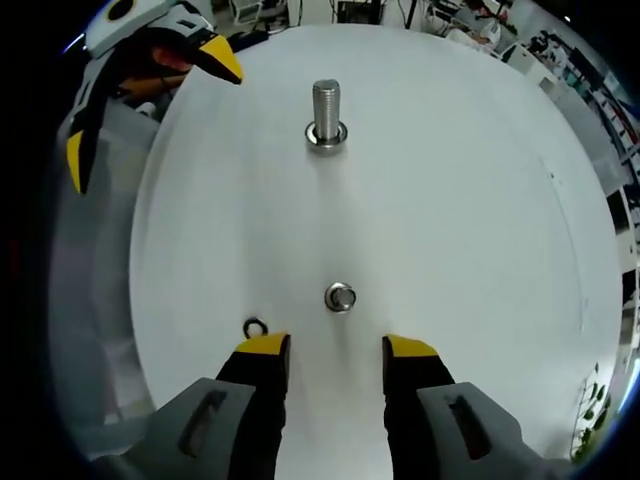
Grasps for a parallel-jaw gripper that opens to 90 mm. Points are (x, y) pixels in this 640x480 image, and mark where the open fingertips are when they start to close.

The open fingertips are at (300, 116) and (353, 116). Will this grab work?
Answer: Yes

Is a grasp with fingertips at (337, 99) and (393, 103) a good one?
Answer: No

